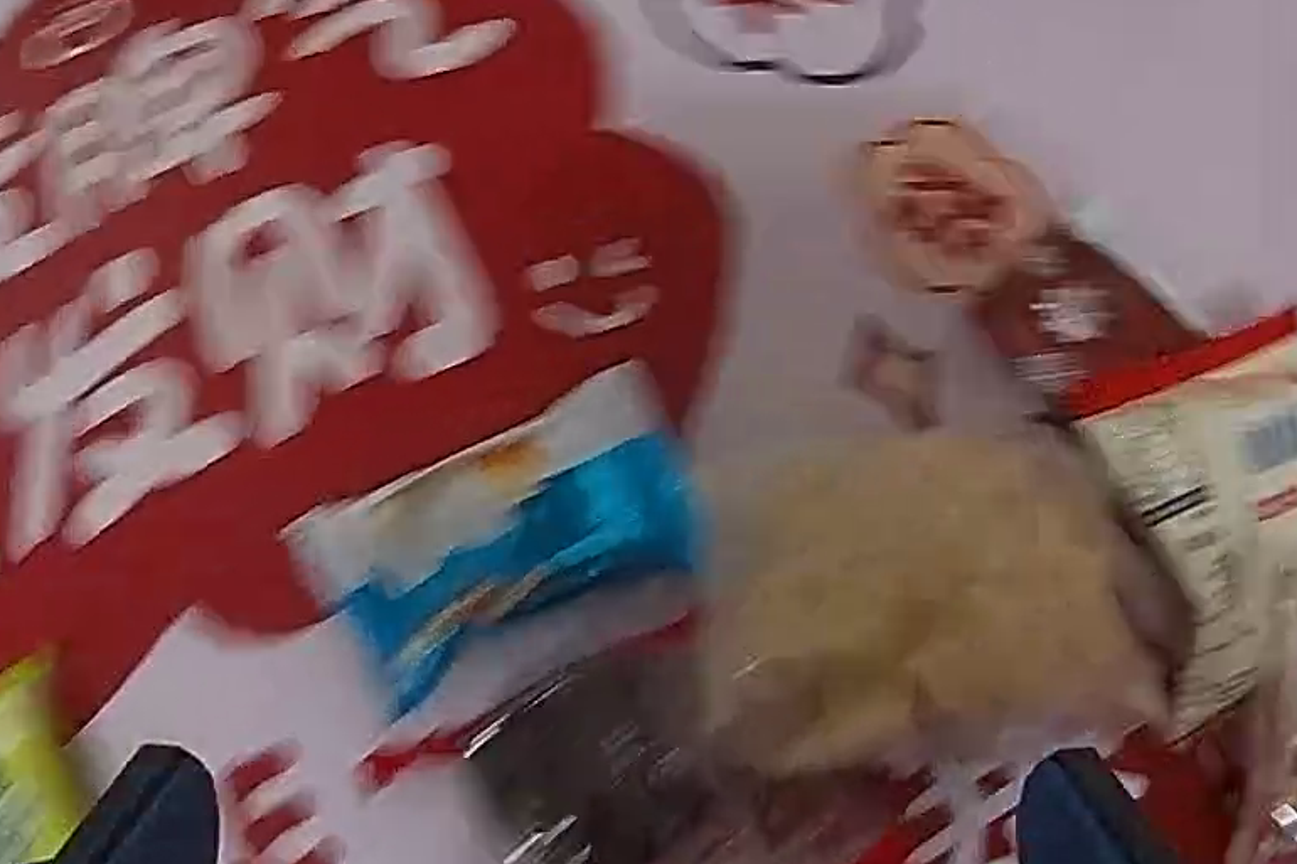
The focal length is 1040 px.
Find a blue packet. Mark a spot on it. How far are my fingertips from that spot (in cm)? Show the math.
Where the fingertips would meet: pixel (603, 745), depth ≈ 13.1 cm
Blue packet: pixel (578, 499), depth ≈ 20.8 cm
Forward = object depth − fingertip depth = 20.8 − 13.1 = 7.7 cm
Right of the fingertips ≈ -0.5 cm
Down from the fingertips ≈ -3.0 cm
Distance = √(forward² + right² + down²) = √(7.7² + (-0.5)² + (-3.0)²) = 8.3 cm
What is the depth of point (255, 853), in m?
0.204
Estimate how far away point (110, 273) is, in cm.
26.3
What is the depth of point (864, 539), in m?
0.180
